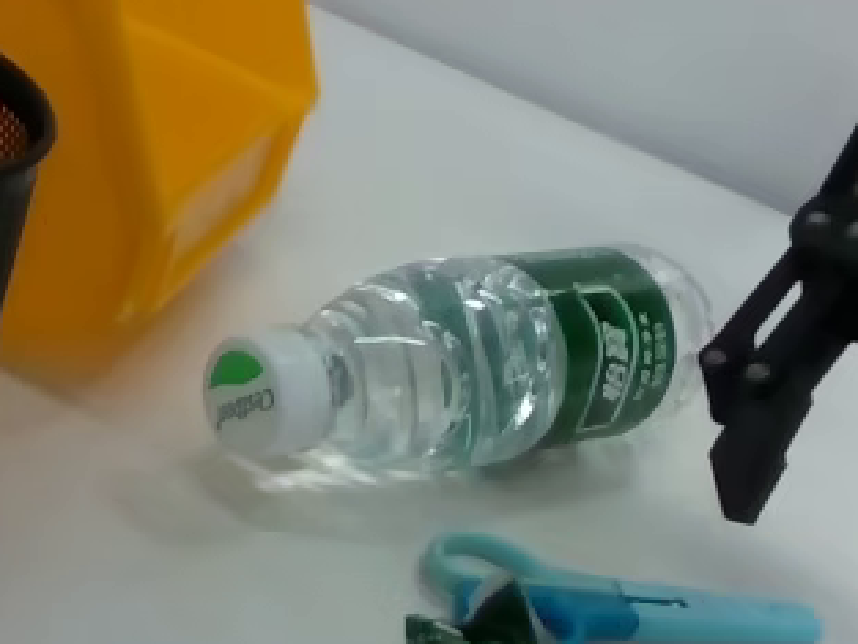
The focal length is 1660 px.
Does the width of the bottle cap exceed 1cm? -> yes
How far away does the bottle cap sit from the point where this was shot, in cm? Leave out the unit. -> 41.2
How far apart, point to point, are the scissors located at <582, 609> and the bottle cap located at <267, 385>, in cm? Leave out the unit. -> 10.0
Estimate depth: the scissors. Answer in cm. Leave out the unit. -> 42.7
